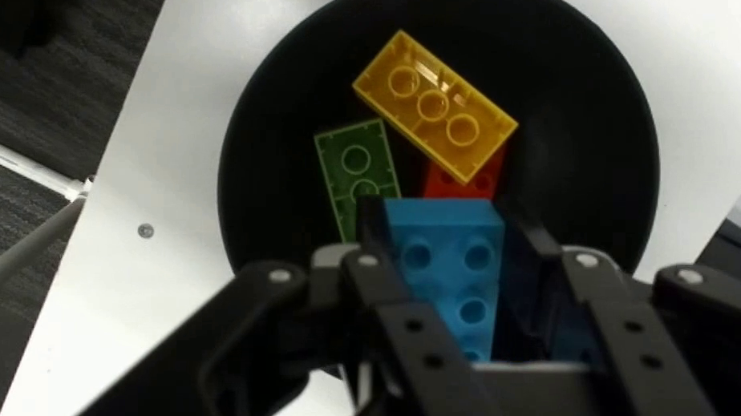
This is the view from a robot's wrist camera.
Which one is farther, camera-wise: the blue brick located at (447,232) or the shiny yellow brick located at (435,104)?
=> shiny yellow brick
I'm about to grab the shiny yellow brick located at (435,104). How wide is it (meters)? Just the number.
=> 0.032
The shiny yellow brick located at (435,104) — how long is it (meters)? Just the number.
=> 0.062
What depth would a depth sensor at the camera report for the green brick located at (358,176) (meters)? Just the number.
=> 0.267
